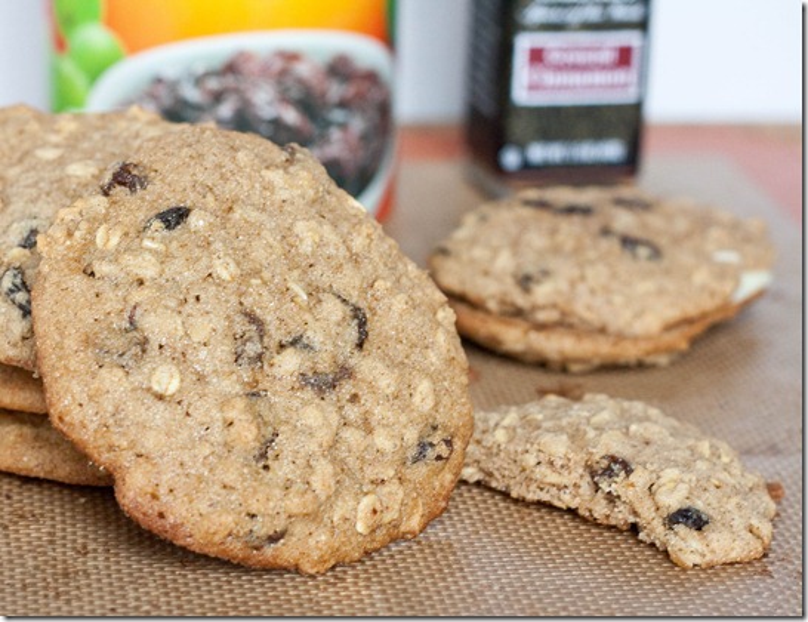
<question>Along the viewing direction, how far away is the broken cookie piece (centimetres)?</question>
<answer>40.7</answer>
<question>Along the viewing direction, how far away is pixel x=400, y=450 (centimetres)?</question>
<answer>39.3</answer>
<question>Along the viewing direction, how far away is pixel x=133, y=176 (centimetres)?</question>
<answer>40.0</answer>
